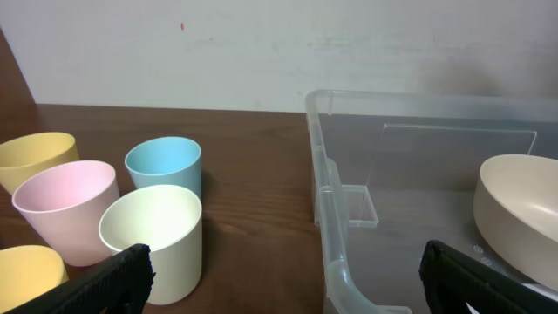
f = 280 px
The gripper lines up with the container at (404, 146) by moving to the right.
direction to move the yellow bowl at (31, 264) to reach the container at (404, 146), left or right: right
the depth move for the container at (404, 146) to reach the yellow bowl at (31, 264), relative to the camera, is closer
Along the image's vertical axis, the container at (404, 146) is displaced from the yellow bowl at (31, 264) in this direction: up.
